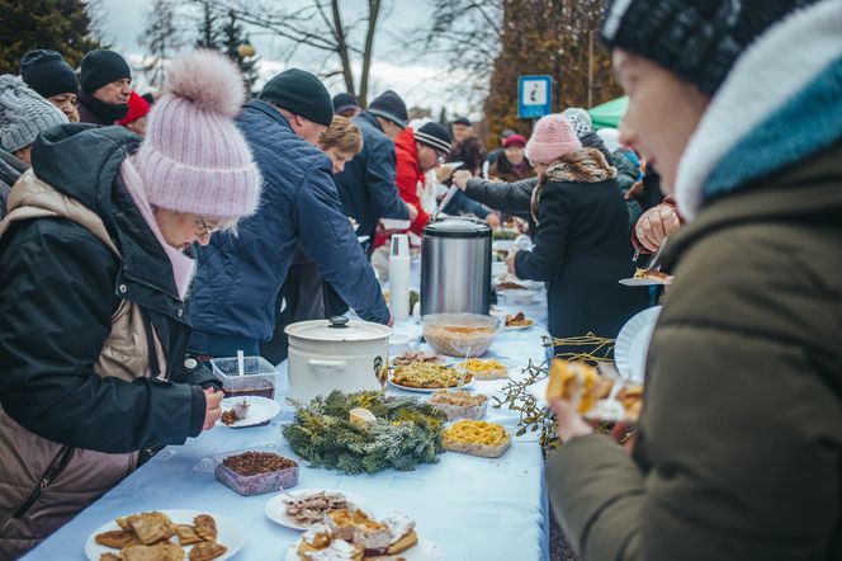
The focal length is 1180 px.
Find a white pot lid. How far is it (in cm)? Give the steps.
Location: (337, 330)
Edge pixels: (284, 329), (391, 331)
Size in pixels = √((391 - 284)² + (331 - 329)²) = 107 px
Physical size ≈ 26.9 cm
Depth = focal length × physical size / size in pixels = 1180 × 26.9 / 107 = 296.7 cm
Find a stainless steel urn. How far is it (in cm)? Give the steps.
Location: (455, 267)
Edge pixels: (453, 311), (458, 218)
Size in pixels = √((458 - 453)² + (311 - 218)²) = 93 px
Physical size ≈ 31.5 cm
Depth = focal length × physical size / size in pixels = 1180 × 31.5 / 93 = 399.7 cm
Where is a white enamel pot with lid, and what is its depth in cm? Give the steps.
Location: (336, 357)
Edge pixels: (288, 363), (388, 348)
Size in pixels = √((388 - 288)² + (363 - 348)²) = 101 px
Physical size ≈ 24.8 cm
Depth = focal length × physical size / size in pixels = 1180 × 24.8 / 101 = 289.7 cm
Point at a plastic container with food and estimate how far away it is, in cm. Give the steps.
Location: (255, 470)
Edge pixels: (213, 468), (297, 472)
Size in pixels = √((297 - 213)² + (472 - 468)²) = 84 px
Physical size ≈ 17.4 cm
Depth = focal length × physical size / size in pixels = 1180 × 17.4 / 84 = 244.4 cm
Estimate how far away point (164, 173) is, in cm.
248.4
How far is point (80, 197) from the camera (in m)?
2.374
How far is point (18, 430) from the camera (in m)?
2.392
